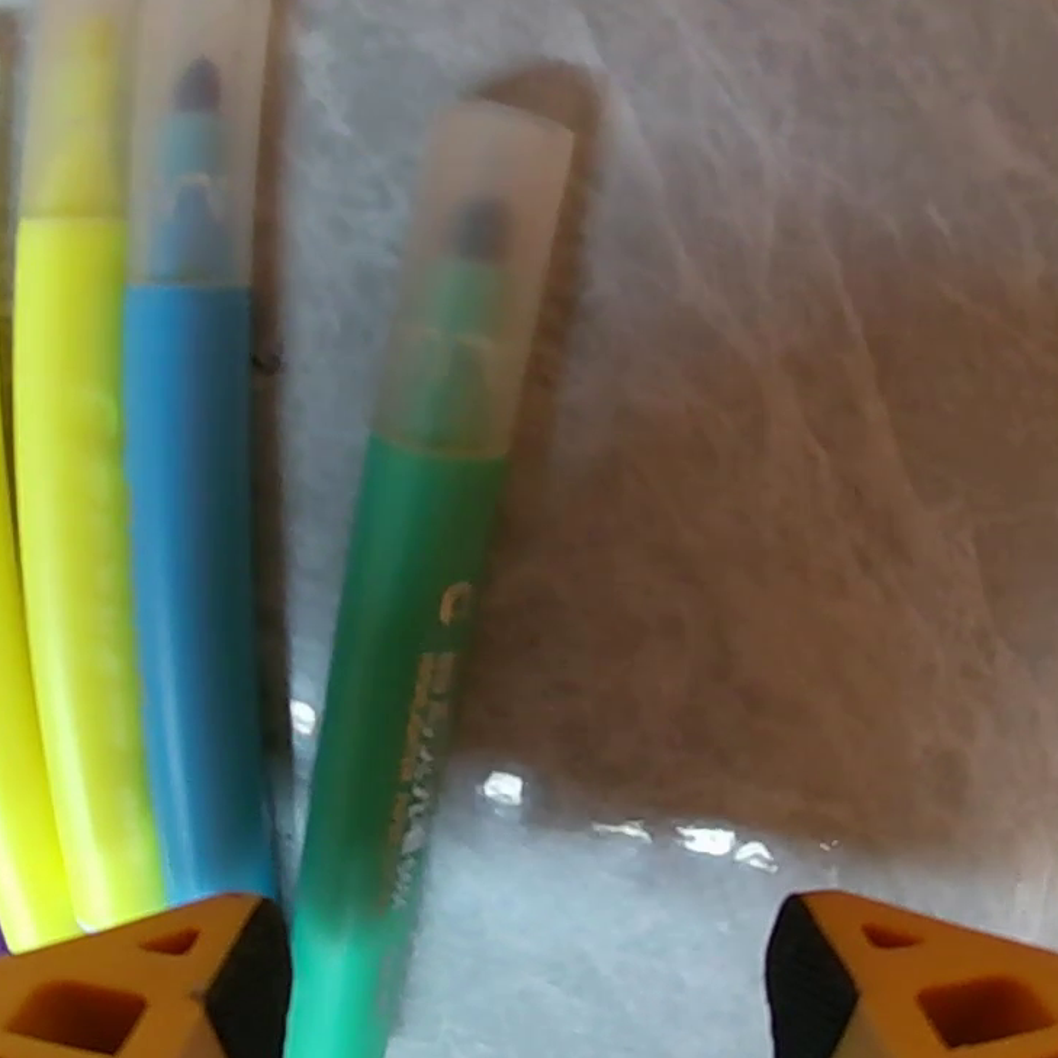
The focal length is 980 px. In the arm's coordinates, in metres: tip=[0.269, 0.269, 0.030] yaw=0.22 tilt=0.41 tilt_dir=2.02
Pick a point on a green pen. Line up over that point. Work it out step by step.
Green pen: at (423, 620)
Going straight down, the gripper lands at: (546, 808)
Error right in the image: about -0.012 m
Error up in the image: about 0.027 m
Image right, in the arm's axes = (cos(yaw), sin(yaw)) = (cos(0.22), sin(0.22)) = (0.976, 0.218)
Image up, in the arm's axes = (-sin(yaw), cos(yaw)) = (-0.218, 0.976)
Move = error right * image right + error up * image up = -0.012 * (0.976, 0.218) + 0.027 * (-0.218, 0.976) = (-0.018, 0.024) m
Goal = tip + move = (0.269, 0.269) + (-0.018, 0.024) = (0.251, 0.293) m
Length of the move = sqrt((-0.018)^2 + 0.024^2) = 0.030 m
Lined up already (within 0.02 m)? 0.030 >= 0.02, so no
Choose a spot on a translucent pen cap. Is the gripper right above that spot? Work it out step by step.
Translucent pen cap: at (479, 273)
Going straight down, the gripper lands at: (546, 808)
Error right in the image: about -0.007 m
Error up in the image: about 0.065 m
Image right, in the arm's axes = (cos(yaw), sin(yaw)) = (cos(0.22), sin(0.22)) = (0.976, 0.218)
Image up, in the arm's axes = (-sin(yaw), cos(yaw)) = (-0.218, 0.976)
Move = error right * image right + error up * image up = -0.007 * (0.976, 0.218) + 0.065 * (-0.218, 0.976) = (-0.021, 0.062) m
Goal = tip + move = (0.269, 0.269) + (-0.021, 0.062) = (0.248, 0.331) m
Length of the move = sqrt((-0.021)^2 + 0.062^2) = 0.065 m
Lined up (within 0.02 m)? 0.065 >= 0.02, so no
